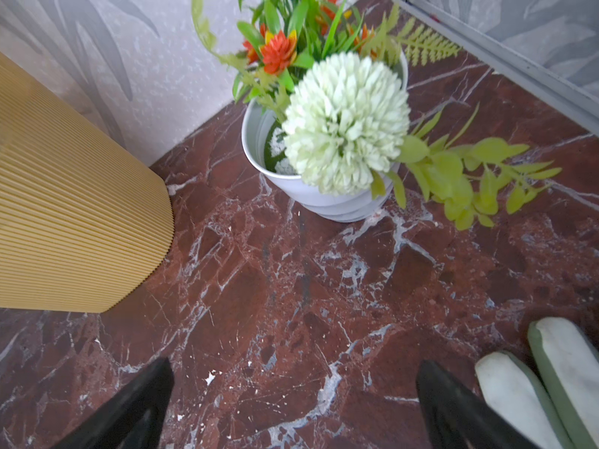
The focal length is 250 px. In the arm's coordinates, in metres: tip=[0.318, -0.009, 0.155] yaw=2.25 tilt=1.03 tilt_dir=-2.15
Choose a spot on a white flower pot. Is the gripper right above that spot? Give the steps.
White flower pot: pixel (346, 208)
Going straight down, the gripper lands at: (368, 369)
Offset right in the image: about 0.010 m, ignoring height (the point only appears left of the landing spot because of the viewpoint)
Offset up in the image: about 0.114 m
Image right, in the arm's axes = (cos(yaw), sin(yaw)) = (cos(2.25), sin(2.25)) = (-0.628, 0.778)
Image up, in the arm's axes = (-sin(yaw), cos(yaw)) = (-0.778, -0.628)
Move = offset right * image right + offset up * image up = 0.010 * (-0.628, 0.778) + 0.114 * (-0.778, -0.628) = (-0.095, -0.064) m
Target = tip + move = (0.318, -0.009) + (-0.095, -0.064) = (0.223, -0.073) m
Length of the move = sqrt((-0.095)^2 + (-0.064)^2) = 0.115 m
Lined up (within 0.02 m)? 0.115 >= 0.02, so no
